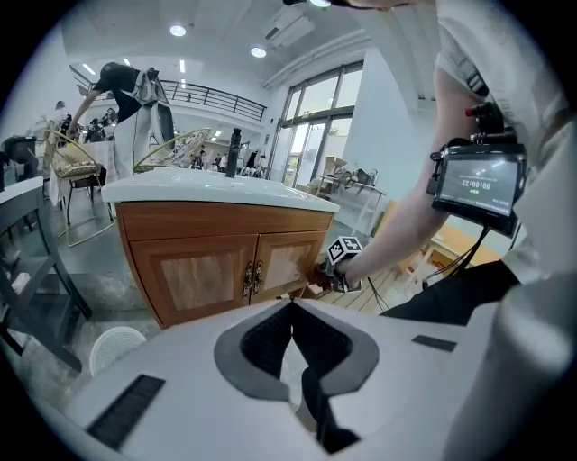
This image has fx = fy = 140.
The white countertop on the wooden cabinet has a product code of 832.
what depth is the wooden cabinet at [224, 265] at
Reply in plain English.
310 millimetres or so.
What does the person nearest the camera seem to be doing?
They seem to be working at the front of a wooden cabinet with a hand-held gripper.
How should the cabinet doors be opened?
Pull gently by the handles
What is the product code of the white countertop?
832
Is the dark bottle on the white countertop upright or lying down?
Upright
